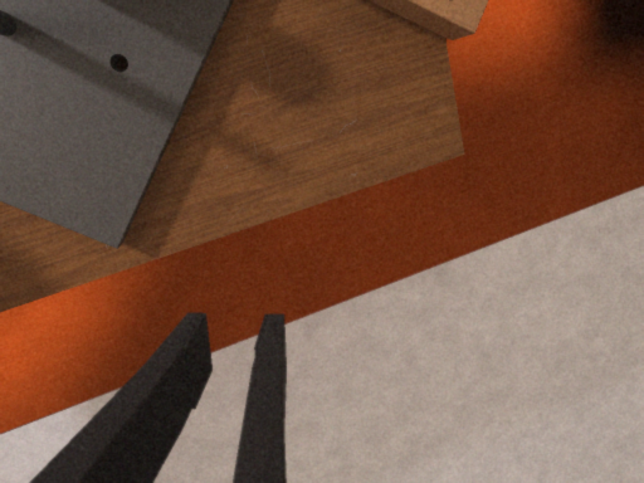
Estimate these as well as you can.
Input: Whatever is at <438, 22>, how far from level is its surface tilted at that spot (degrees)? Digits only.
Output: 89
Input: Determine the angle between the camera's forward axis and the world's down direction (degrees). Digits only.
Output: 21
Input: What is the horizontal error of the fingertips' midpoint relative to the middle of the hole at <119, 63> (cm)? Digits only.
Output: 10
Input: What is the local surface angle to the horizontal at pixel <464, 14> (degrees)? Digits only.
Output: 0
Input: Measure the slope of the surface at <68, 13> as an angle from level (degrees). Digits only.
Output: 0
